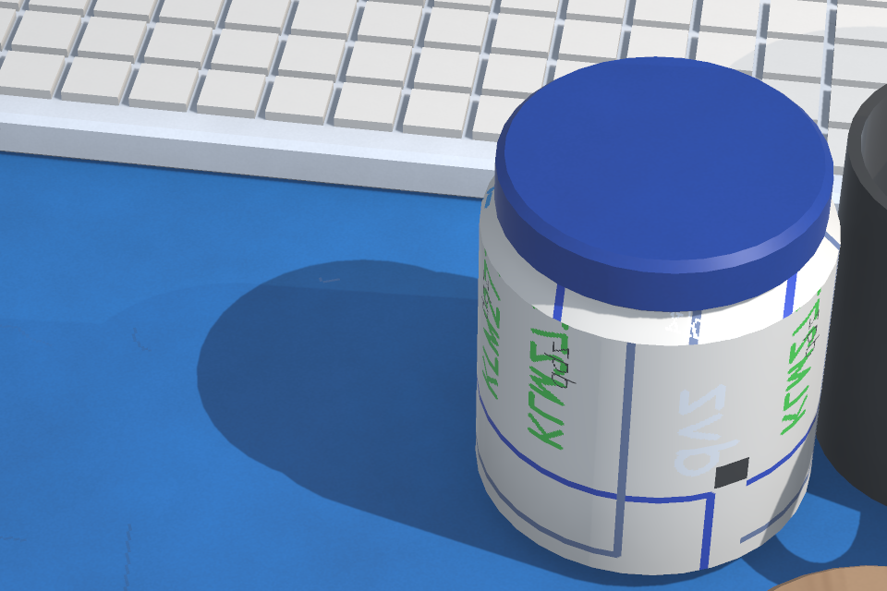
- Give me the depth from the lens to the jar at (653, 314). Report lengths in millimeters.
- roughly 614 millimetres
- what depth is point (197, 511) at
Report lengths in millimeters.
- roughly 685 millimetres
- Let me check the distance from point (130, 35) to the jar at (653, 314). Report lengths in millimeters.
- roughly 240 millimetres
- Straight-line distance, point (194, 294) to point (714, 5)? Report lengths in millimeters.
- roughly 178 millimetres
